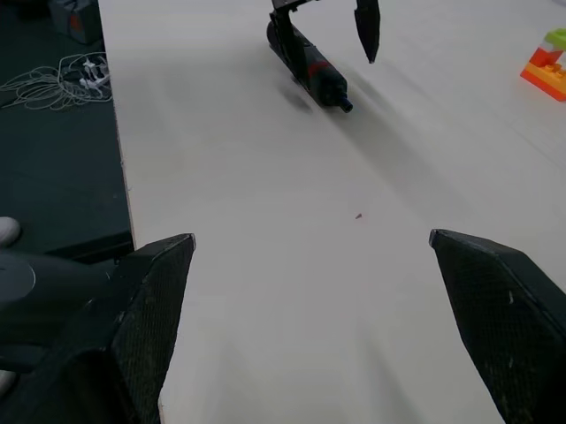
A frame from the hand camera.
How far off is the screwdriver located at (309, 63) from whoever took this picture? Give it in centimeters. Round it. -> 34
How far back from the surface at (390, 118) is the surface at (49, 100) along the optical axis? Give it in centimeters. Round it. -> 100
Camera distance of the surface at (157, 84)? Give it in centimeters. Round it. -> 35
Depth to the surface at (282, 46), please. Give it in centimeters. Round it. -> 33
